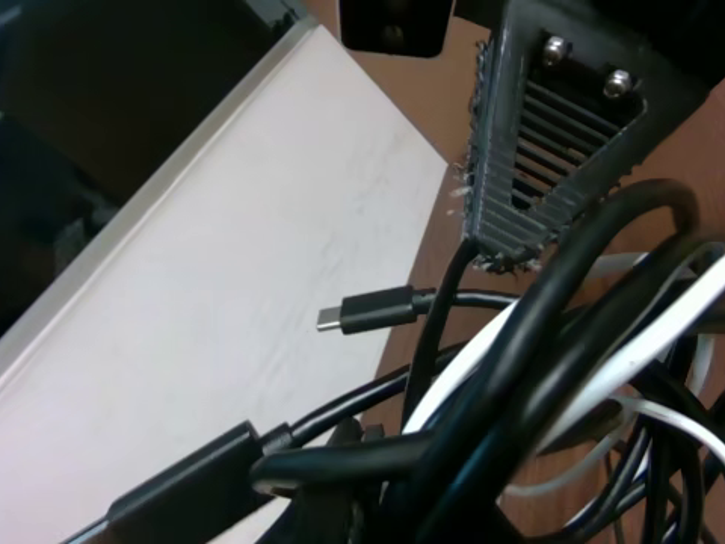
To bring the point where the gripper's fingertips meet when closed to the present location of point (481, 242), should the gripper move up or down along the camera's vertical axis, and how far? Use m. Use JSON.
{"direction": "up", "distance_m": 0.042}

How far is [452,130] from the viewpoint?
36.96 inches

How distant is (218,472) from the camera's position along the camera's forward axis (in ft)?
0.252

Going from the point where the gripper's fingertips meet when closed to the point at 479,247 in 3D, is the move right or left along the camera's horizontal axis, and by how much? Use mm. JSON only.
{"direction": "right", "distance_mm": 28}

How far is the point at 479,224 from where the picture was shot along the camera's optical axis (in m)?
0.135

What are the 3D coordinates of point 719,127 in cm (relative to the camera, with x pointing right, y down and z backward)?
(40.9, -16.5, -53.1)

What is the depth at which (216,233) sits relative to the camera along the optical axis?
600 millimetres

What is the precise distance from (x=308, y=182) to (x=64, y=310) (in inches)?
14.25

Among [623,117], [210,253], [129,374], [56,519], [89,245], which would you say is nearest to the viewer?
[623,117]

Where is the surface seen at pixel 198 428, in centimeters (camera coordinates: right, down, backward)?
(-16.8, 16.1, -51.6)

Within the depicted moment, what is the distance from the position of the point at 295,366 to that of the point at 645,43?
545mm

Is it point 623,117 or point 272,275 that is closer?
point 623,117

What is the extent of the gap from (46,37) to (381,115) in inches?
21.31

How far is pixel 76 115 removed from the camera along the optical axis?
30.66 inches

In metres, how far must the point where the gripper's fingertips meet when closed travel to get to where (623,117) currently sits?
0.108

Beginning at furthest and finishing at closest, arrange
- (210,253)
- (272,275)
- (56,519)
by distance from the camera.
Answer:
(272,275)
(210,253)
(56,519)

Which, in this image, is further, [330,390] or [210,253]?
[330,390]

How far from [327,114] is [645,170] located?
0.477 metres

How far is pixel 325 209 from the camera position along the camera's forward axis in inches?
28.78

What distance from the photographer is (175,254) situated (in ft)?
1.829

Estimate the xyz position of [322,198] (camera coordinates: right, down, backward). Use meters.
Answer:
(-0.058, -0.108, -0.733)

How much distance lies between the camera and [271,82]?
2.416ft

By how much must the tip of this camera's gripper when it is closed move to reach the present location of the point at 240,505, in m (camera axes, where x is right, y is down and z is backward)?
(-0.026, 0.006, 0.011)

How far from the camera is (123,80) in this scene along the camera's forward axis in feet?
2.633

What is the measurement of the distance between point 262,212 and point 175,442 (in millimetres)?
297

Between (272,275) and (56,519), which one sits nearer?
(56,519)

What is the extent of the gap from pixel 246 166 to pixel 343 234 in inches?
6.68
